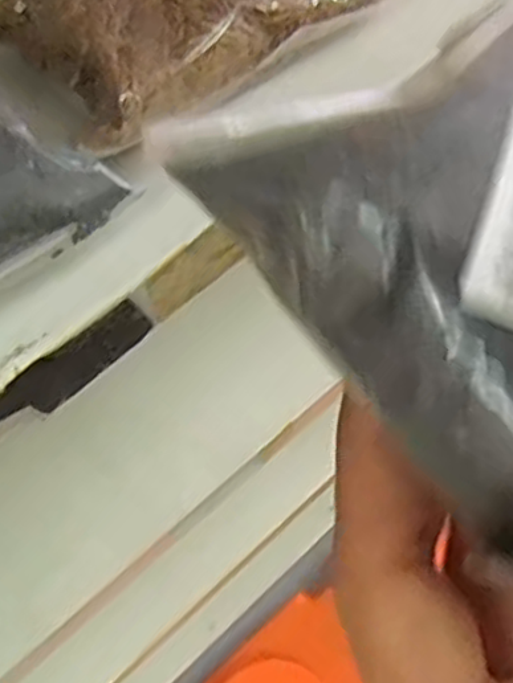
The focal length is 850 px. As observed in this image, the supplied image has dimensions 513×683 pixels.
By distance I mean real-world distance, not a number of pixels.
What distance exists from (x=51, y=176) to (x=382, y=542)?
9.9 centimetres

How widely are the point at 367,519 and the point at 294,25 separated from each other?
0.126 metres

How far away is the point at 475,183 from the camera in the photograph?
121 mm

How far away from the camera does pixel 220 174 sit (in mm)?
129

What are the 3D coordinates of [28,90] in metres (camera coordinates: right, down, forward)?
(-0.059, -0.065, 0.216)

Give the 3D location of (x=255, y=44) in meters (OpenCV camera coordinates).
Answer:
(0.000, -0.073, 0.204)

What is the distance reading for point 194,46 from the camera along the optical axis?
196mm

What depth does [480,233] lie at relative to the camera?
0.119 m

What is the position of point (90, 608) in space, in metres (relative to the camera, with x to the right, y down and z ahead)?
(-0.065, 0.104, 0.352)

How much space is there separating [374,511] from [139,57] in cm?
11.8

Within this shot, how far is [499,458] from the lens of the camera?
0.395 feet

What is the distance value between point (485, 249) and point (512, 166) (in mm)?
14

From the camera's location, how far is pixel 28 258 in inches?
7.06

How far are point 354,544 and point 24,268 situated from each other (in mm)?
90

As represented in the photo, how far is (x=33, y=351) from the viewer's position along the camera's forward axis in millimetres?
188

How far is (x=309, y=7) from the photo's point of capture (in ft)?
0.671

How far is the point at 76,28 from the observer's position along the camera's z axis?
196 mm
